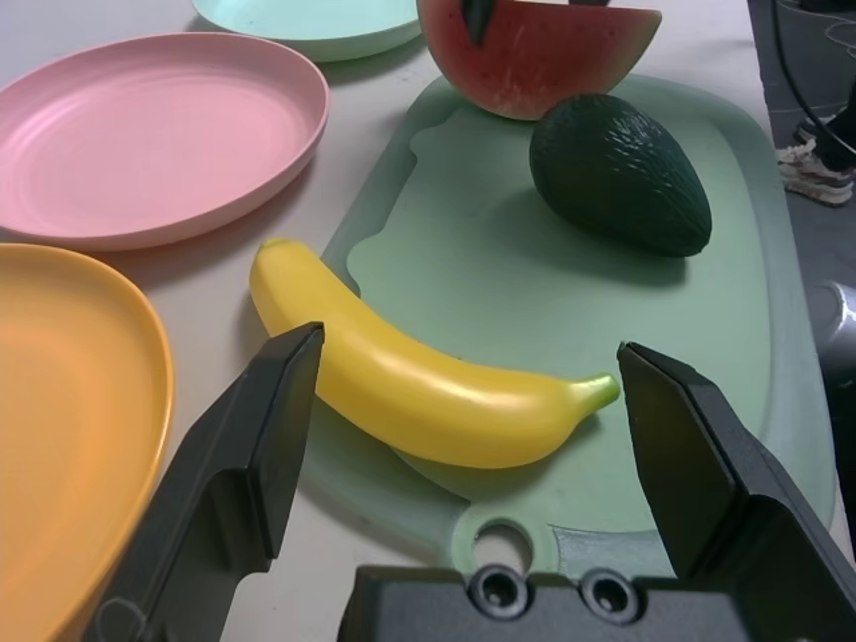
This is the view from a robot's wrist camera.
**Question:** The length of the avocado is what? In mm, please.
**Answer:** 83

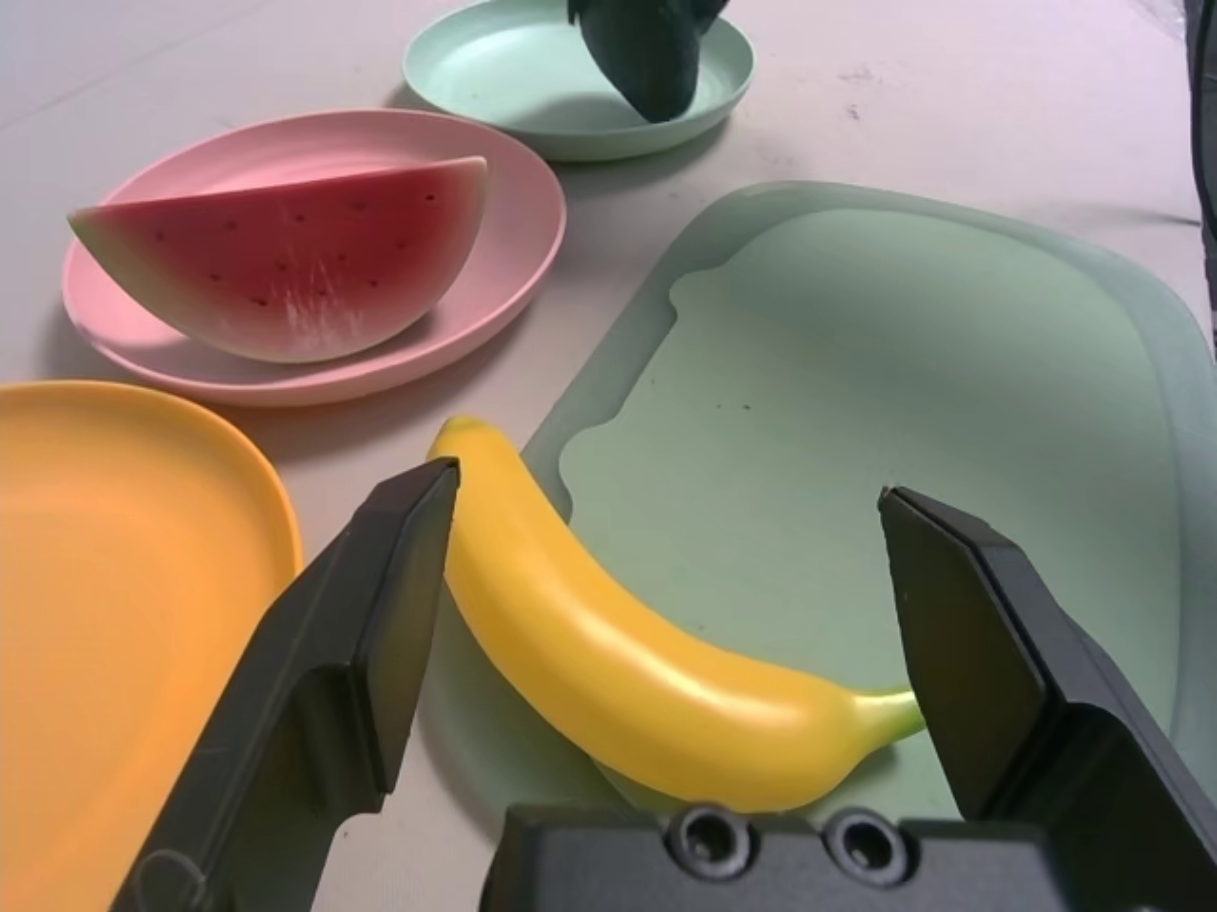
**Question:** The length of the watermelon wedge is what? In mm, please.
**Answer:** 113

